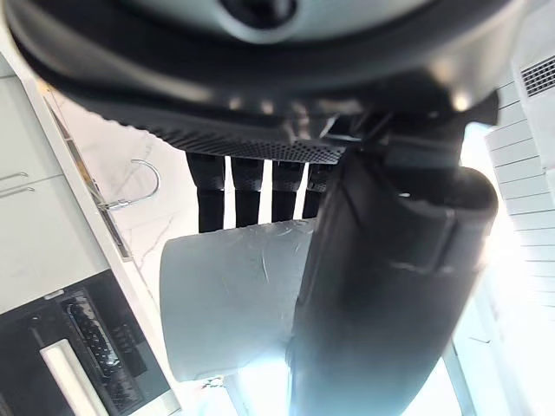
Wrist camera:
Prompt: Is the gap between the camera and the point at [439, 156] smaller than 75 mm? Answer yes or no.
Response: yes

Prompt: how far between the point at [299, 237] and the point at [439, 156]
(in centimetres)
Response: roughly 7.5 cm

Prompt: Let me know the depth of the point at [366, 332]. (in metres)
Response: roughly 0.069 m

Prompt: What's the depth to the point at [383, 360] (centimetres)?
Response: roughly 7.2 cm

